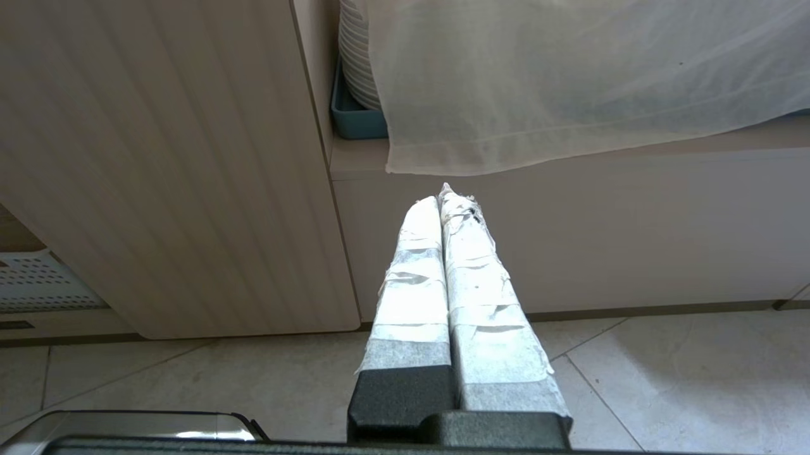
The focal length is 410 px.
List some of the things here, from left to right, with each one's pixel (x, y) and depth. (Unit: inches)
- white perforated basket: [34, 281], 26.3 in
- beige cabinet door: [170, 153], 17.8 in
- blue plastic tray: [351, 120], 20.0 in
- sheer white cloth: [465, 87], 17.9 in

